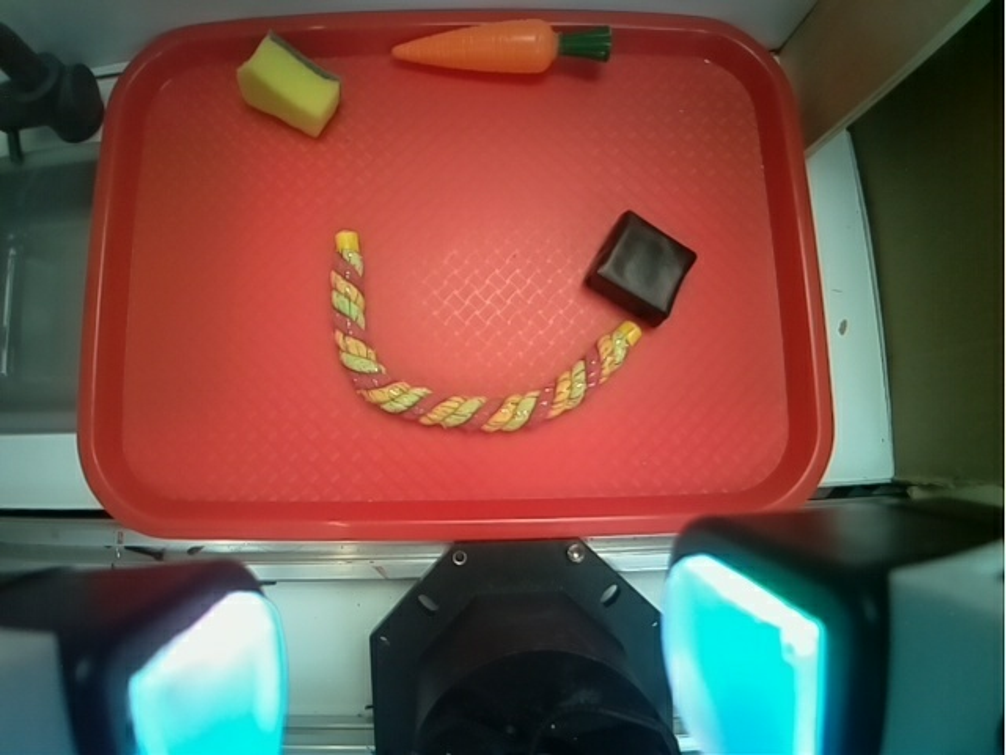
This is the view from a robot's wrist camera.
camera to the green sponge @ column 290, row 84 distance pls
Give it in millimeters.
The green sponge @ column 290, row 84 sits about 268 millimeters away.

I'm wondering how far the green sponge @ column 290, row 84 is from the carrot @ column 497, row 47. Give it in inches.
Approximately 4.6 inches.

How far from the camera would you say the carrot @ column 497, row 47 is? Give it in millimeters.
Roughly 282 millimeters from the viewpoint.

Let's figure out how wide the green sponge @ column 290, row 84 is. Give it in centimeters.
Something like 3.7 centimeters.

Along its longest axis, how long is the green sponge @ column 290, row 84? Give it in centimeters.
It measures roughly 5.2 centimeters.

